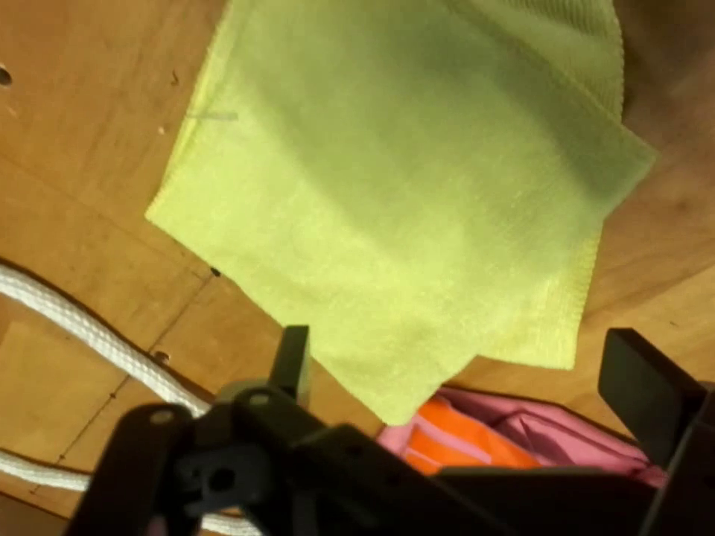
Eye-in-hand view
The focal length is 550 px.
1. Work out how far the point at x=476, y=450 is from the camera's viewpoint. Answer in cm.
Approximately 29.4 cm
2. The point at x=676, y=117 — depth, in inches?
Approximately 7.5 in
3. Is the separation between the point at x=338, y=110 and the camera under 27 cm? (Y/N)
Y
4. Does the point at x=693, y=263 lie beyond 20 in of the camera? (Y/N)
N
